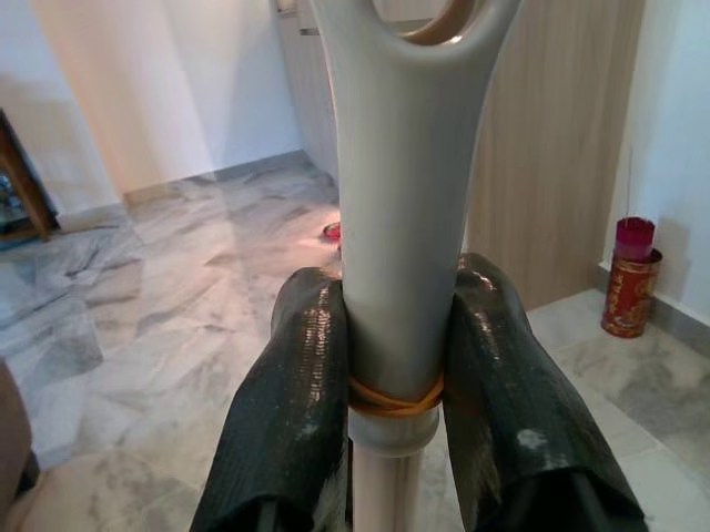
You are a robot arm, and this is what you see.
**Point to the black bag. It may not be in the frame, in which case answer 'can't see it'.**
can't see it

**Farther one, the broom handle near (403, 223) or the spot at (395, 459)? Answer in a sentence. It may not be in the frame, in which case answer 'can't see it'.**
Looking at the broom handle near (403, 223) and the spot at (395, 459), the one further back is the spot at (395, 459).

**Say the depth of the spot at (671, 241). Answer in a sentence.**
As far as I can tell, the spot at (671, 241) is 1080 mm from the camera.

